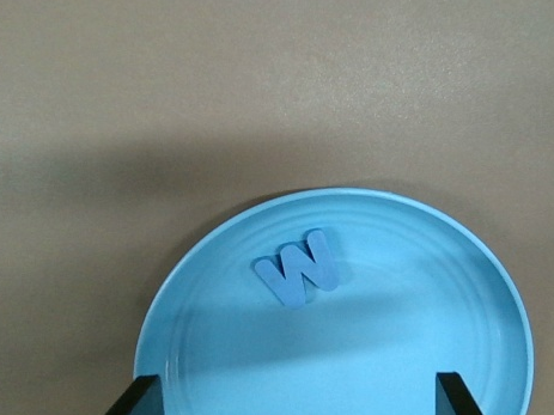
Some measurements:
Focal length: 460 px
From the camera, how far is the blue plate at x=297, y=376?
Answer:
~246 mm.
is it lined up with the blue plate within 50 mm or not
Return a boolean.
Answer:
True
